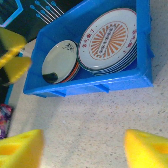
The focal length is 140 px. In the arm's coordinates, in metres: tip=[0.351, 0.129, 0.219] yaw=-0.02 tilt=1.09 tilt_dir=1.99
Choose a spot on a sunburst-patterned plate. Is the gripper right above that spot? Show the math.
Sunburst-patterned plate: at (107, 39)
Going straight down, the gripper lands at: (158, 147)
Error right in the image ≈ -0.049 m
Error up in the image ≈ 0.251 m
Image right, in the arm's axes = (cos(yaw), sin(yaw)) = (cos(-0.02), sin(-0.02)) = (1.000, -0.020)
Image up, in the arm's axes = (-sin(yaw), cos(yaw)) = (0.020, 1.000)
Move = error right · image right + error up · image up = -0.049 · (1.000, -0.020) + 0.251 · (0.020, 1.000) = (-0.044, 0.252) m
New position = tip + move = (0.351, 0.129) + (-0.044, 0.252) = (0.307, 0.381) m
Distance to move = √((-0.044)² + 0.252²) = 0.256 m
Lined up (within 0.02 m)? 0.256 ≥ 0.02, so no
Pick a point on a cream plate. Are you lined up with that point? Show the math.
Cream plate: at (58, 61)
Going straight down, the gripper lands at: (158, 147)
Error right in the image ≈ -0.232 m
Error up in the image ≈ 0.267 m
Image right, in the arm's axes = (cos(yaw), sin(yaw)) = (cos(-0.02), sin(-0.02)) = (1.000, -0.020)
Image up, in the arm's axes = (-sin(yaw), cos(yaw)) = (0.020, 1.000)
Move = error right · image right + error up · image up = -0.232 · (1.000, -0.020) + 0.267 · (0.020, 1.000) = (-0.227, 0.272) m
New position = tip + move = (0.351, 0.129) + (-0.227, 0.272) = (0.124, 0.401) m
Distance to move = √((-0.227)² + 0.272²) = 0.354 m
Lined up (within 0.02 m)? 0.354 ≥ 0.02, so no
